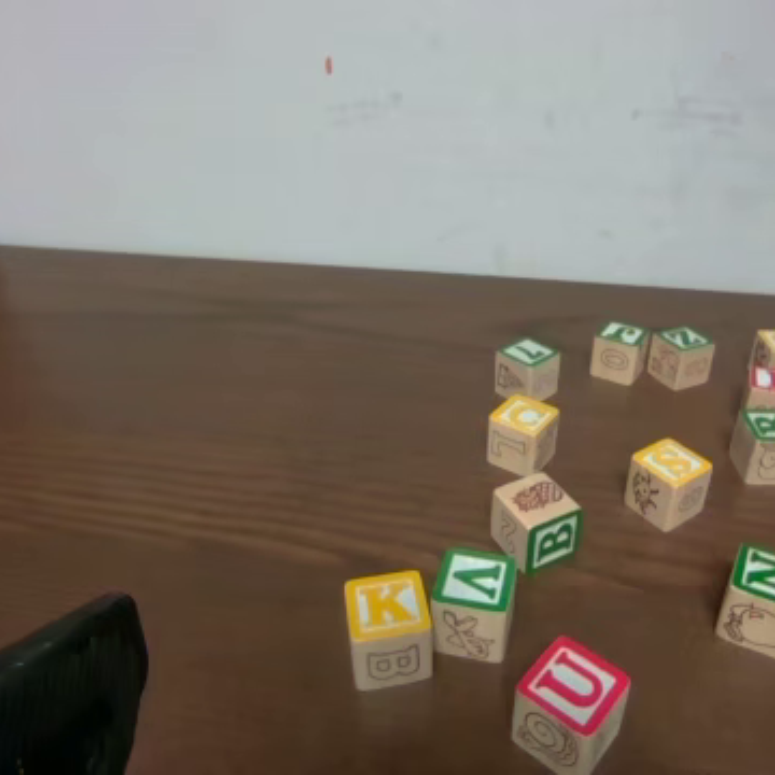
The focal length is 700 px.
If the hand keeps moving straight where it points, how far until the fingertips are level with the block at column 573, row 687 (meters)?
0.099

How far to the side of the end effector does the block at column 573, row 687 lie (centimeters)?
3.4 to the right

